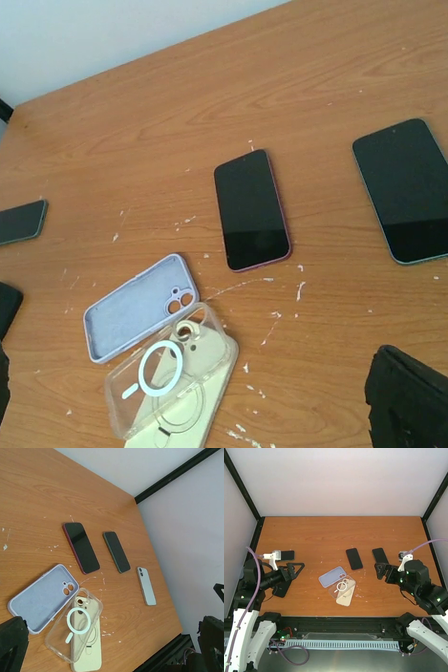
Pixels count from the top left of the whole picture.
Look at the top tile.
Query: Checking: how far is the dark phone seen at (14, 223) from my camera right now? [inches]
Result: Around 25.7 inches.
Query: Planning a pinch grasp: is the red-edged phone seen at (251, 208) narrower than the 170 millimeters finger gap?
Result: Yes.
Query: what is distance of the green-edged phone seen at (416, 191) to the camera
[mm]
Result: Around 342 millimeters.
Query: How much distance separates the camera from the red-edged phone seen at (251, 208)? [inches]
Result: Around 16.6 inches.
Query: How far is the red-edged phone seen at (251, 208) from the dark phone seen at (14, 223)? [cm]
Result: Around 43.7 centimeters.
